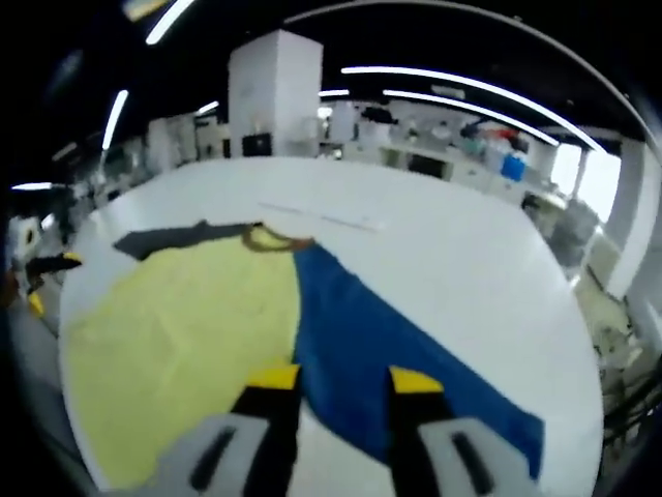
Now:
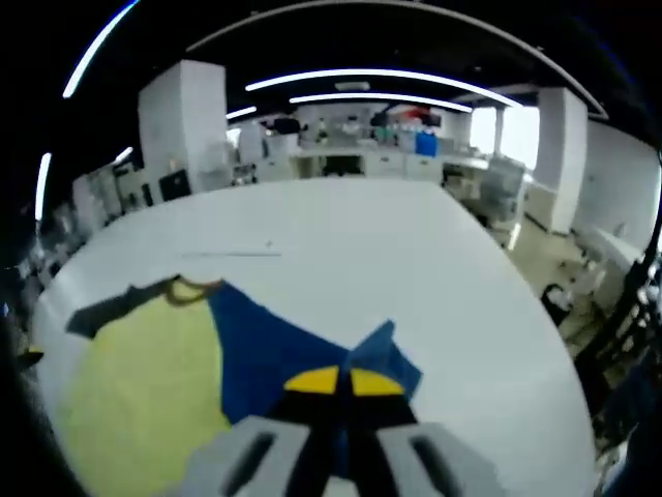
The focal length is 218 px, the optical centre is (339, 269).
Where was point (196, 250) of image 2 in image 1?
[281, 204]
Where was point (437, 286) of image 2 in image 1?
[518, 305]
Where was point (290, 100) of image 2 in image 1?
[383, 92]
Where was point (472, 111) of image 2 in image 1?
[558, 145]
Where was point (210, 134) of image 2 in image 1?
[301, 106]
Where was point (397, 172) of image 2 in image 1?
[481, 188]
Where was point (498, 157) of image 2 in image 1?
[576, 200]
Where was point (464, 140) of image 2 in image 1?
[546, 173]
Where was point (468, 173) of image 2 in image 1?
[545, 208]
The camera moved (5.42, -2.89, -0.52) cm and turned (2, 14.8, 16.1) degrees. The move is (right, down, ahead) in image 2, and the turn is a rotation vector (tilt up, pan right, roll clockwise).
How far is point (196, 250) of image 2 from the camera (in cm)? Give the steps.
In image 1: (281, 204)
Lens distortion: too large to triangulate
Depth ≈ 43.0 cm
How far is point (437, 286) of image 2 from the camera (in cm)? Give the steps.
In image 1: (518, 305)
Lens distortion: too large to triangulate
Depth ≈ 29.9 cm
